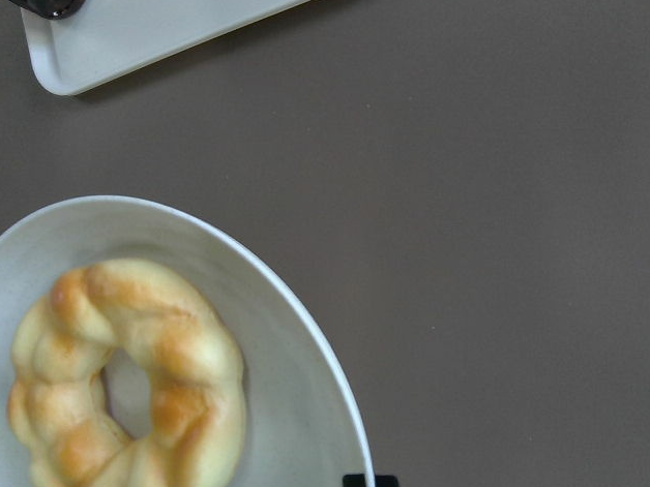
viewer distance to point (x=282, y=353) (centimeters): 17
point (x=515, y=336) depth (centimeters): 29
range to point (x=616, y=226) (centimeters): 27
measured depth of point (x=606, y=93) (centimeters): 27
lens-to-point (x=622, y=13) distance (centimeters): 26
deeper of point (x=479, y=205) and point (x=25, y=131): point (x=25, y=131)
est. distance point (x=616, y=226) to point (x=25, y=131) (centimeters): 46
